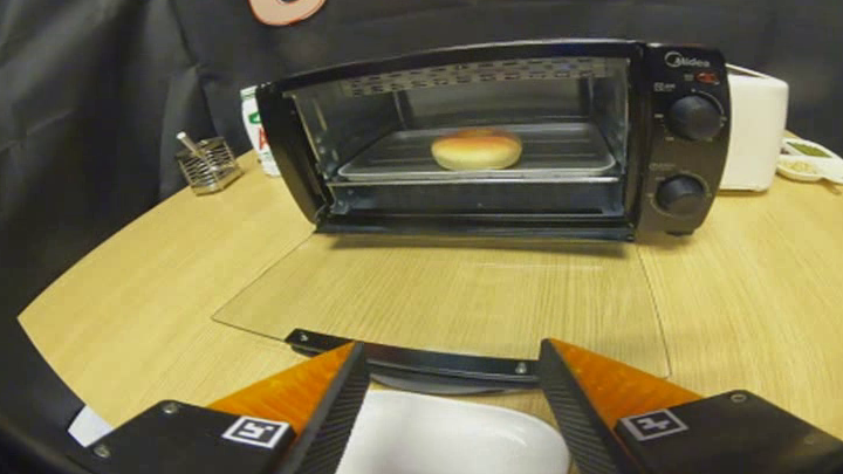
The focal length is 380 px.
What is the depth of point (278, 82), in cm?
29.1
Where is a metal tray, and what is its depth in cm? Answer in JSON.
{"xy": [392, 158], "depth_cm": 36.8}
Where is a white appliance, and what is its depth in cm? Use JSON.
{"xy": [755, 126], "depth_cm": 29.0}
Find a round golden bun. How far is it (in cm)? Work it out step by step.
Location: (477, 149)
Endpoints: (431, 150), (521, 150)
Size in the image = 521 - 431 = 90 px
Physical size ≈ 7.6 cm
Distance from the camera = focal length * physical size / size in the image = 380 * 7.6 / 90 = 32.1 cm
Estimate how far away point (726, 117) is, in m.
0.197
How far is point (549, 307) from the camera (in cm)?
25.6
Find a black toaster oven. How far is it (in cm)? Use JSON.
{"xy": [685, 132], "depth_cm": 21.0}
